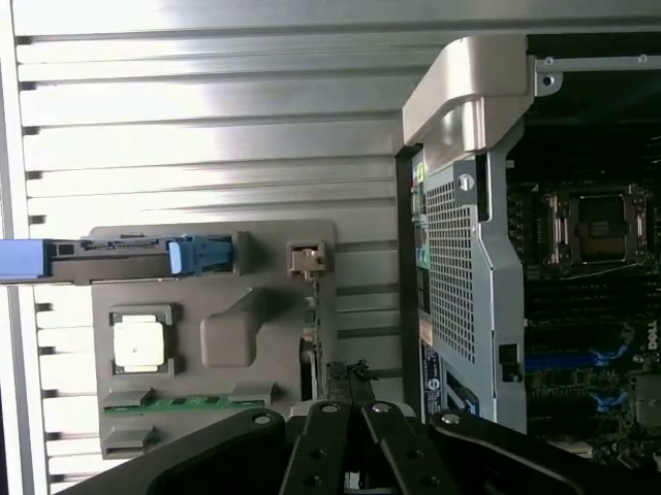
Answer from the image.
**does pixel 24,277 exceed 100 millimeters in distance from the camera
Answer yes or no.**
Yes.

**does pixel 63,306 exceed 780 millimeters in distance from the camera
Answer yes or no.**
No.

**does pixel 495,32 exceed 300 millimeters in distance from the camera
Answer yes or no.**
Yes.

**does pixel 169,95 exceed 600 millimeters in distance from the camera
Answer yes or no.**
No.

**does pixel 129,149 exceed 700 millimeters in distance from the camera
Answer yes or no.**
No.

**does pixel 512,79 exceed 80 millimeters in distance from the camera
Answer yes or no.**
Yes.

